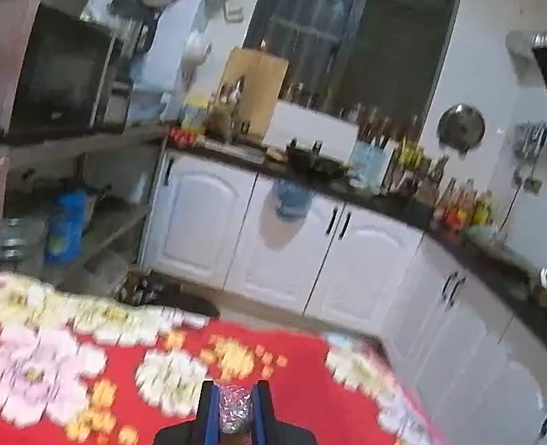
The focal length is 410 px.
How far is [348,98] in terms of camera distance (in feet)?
7.683

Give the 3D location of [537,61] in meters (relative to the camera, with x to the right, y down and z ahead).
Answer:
(1.232, -0.810, 1.518)

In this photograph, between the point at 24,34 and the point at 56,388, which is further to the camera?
the point at 24,34

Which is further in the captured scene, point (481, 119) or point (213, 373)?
point (481, 119)

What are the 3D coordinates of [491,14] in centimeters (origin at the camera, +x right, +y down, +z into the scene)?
(140.3, -139.0, 211.3)

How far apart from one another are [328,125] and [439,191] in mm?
739

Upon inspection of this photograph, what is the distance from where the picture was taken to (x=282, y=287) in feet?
6.362

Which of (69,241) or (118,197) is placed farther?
(118,197)

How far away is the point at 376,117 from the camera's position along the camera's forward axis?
7.592 ft

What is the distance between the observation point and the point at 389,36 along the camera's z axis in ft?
7.429

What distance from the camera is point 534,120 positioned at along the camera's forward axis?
1970 millimetres

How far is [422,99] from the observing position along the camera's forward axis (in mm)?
2300

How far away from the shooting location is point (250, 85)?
218.9 cm

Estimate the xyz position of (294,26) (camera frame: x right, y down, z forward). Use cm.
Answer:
(15.4, -122.5, 233.4)

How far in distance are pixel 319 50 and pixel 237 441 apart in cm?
253.4

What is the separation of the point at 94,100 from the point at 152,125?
0.685 meters

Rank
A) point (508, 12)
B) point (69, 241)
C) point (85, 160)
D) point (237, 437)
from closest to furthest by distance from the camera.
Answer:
point (237, 437), point (69, 241), point (85, 160), point (508, 12)

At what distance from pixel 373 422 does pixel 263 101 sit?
1.946 metres

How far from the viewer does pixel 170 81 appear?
1923 millimetres

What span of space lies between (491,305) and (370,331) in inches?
34.87

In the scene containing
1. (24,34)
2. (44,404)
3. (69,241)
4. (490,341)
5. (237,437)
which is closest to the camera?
(237,437)

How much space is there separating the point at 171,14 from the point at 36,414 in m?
1.960

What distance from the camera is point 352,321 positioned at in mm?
1987
